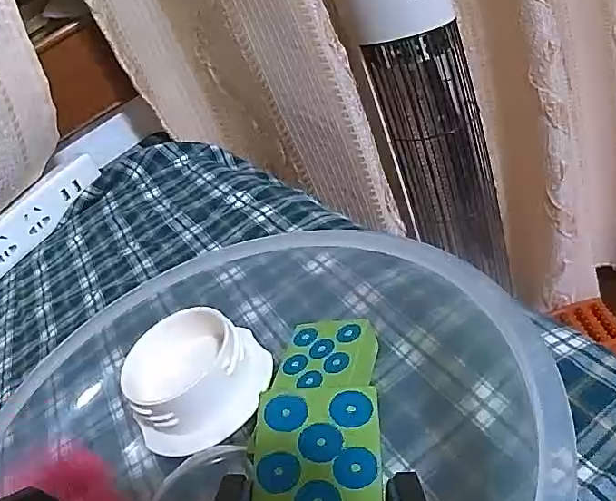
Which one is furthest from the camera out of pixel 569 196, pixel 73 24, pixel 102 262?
pixel 569 196

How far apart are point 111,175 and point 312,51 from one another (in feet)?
0.709

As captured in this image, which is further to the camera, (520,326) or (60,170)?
(60,170)

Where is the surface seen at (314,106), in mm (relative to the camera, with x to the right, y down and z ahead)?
(6, -140, 532)

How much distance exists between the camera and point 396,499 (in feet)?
0.333

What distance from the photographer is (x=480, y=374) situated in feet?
0.582

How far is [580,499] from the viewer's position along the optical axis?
12.6cm

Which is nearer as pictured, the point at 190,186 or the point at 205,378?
the point at 205,378

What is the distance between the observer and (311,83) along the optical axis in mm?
516

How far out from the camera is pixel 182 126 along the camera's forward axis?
1.910 ft

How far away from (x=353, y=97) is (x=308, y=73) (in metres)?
0.050

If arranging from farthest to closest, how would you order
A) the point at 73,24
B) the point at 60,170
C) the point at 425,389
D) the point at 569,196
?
the point at 569,196, the point at 73,24, the point at 60,170, the point at 425,389

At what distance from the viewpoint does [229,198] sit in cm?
36.5

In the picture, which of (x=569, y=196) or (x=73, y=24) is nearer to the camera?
(x=73, y=24)

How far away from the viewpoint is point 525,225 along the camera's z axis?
2.875ft

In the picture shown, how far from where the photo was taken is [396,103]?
57.6cm

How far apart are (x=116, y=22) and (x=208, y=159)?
0.637 ft

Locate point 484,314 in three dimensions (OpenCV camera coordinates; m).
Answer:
(0.053, 0.018, 0.160)

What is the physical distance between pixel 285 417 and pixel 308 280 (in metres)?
0.126

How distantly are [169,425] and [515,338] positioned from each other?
128mm

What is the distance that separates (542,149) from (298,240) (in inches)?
25.82

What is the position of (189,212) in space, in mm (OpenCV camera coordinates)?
(-81, -27, 377)

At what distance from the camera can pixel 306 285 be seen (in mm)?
250
